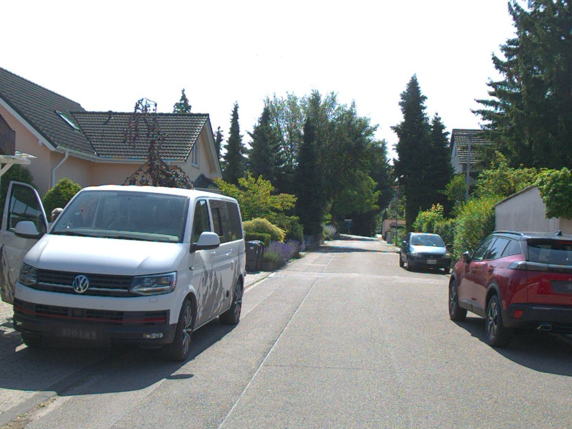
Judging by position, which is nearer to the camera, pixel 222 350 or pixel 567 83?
pixel 222 350

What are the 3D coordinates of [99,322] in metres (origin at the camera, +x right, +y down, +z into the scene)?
(-1.90, 1.05, 6.85)

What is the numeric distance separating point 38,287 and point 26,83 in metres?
29.0

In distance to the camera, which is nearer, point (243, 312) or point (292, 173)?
point (243, 312)

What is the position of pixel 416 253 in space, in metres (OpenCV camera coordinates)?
(4.98, 1.40, 26.27)

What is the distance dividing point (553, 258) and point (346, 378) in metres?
3.83

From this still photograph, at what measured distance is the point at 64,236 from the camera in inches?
293

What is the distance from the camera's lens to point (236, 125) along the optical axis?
1843 inches

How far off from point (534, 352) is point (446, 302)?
5.69 m

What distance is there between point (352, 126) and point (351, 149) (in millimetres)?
1884

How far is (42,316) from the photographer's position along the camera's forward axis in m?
7.08

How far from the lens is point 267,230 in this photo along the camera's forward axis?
28.0 m

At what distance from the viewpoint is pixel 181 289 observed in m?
7.29

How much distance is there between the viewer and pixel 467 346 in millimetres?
8865

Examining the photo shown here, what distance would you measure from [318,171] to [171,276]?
42.7 meters

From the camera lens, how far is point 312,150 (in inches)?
1925

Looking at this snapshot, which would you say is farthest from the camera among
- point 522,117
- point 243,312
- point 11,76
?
point 522,117

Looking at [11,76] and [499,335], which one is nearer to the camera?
[499,335]

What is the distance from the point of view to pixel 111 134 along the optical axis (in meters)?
32.7

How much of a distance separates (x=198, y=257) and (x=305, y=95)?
42960 mm

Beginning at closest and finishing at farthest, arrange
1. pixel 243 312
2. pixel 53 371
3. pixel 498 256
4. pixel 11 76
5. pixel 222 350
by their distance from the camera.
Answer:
1. pixel 53 371
2. pixel 222 350
3. pixel 498 256
4. pixel 243 312
5. pixel 11 76

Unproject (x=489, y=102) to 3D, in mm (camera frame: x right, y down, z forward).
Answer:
(14720, -7758, 50335)

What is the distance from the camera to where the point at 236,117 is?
46.9m
